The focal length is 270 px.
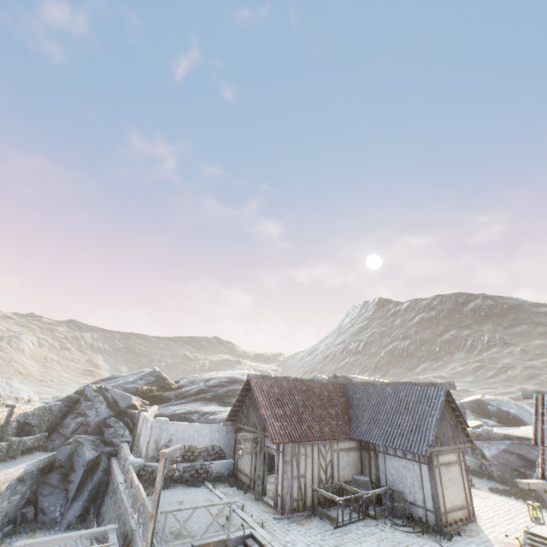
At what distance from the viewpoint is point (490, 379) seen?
60750 mm

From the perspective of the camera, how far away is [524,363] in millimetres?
64125

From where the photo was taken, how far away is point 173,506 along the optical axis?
42.1ft

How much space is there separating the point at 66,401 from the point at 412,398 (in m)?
27.2

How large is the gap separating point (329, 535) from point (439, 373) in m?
77.1

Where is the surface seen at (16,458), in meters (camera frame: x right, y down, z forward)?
(-17.23, 12.41, 18.34)

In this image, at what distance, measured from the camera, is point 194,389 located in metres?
31.6

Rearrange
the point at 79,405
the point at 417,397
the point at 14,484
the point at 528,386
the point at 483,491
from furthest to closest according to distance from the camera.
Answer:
the point at 528,386
the point at 79,405
the point at 483,491
the point at 14,484
the point at 417,397

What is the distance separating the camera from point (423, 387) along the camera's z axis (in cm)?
1518

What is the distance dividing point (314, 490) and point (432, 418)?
6.67 m

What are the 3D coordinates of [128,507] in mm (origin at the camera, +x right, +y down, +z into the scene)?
(-6617, 10677, 12492)

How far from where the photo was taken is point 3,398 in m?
24.5

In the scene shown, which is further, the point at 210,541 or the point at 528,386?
the point at 528,386

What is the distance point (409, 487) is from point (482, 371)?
228ft

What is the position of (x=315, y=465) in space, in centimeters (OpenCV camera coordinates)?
(216, 981, 1398)

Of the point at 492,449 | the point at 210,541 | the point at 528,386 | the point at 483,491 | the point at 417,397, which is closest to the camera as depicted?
the point at 210,541

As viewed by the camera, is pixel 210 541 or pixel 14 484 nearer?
pixel 210 541

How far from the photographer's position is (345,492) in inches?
569

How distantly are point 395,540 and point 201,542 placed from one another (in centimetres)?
763

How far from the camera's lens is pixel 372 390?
17609 millimetres

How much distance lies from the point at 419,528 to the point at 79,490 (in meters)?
20.5

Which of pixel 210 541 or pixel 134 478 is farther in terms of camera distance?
pixel 134 478

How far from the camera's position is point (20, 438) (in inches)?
782
